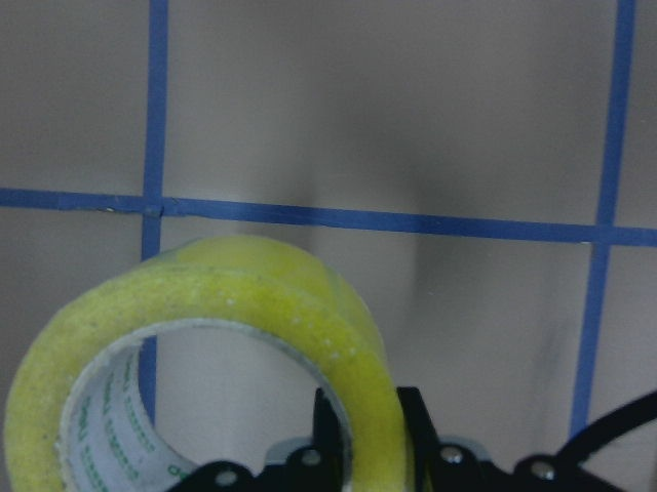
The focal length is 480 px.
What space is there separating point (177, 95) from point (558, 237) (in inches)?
8.46

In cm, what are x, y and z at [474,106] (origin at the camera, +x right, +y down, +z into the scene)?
(7.5, -7.4, 24.8)

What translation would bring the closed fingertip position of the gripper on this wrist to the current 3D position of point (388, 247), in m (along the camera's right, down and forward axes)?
(0.019, -0.058, 0.095)

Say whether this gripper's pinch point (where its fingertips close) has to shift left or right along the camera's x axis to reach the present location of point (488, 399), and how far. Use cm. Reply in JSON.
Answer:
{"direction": "right", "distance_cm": 7.6}

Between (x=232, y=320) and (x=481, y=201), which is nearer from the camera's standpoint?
(x=232, y=320)

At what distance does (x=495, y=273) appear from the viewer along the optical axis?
25.7 cm

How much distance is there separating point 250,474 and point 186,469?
0.08 m

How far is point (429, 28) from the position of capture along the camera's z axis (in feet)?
0.80

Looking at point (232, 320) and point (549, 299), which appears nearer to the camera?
point (232, 320)

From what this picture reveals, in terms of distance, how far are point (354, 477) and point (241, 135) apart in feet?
0.59

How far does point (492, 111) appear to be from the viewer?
9.76 inches

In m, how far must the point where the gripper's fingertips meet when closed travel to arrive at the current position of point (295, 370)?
0.11

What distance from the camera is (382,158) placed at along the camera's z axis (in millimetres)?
250

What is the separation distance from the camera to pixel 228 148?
250mm

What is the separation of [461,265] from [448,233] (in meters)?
0.02

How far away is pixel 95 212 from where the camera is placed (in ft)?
0.83

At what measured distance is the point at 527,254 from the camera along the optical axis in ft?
0.84

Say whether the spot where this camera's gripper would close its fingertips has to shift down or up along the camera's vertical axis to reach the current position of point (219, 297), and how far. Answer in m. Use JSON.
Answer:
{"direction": "up", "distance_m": 0.045}

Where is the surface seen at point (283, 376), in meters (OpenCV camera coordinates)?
(-0.025, 0.071, 0.263)

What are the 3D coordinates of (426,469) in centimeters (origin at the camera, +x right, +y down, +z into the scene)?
(2.3, 5.4, 11.4)

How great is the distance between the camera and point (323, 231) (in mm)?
255

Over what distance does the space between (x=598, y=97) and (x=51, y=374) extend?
0.885ft

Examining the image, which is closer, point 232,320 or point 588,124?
point 232,320

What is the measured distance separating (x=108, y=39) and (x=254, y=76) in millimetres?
77

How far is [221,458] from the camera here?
0.880 feet
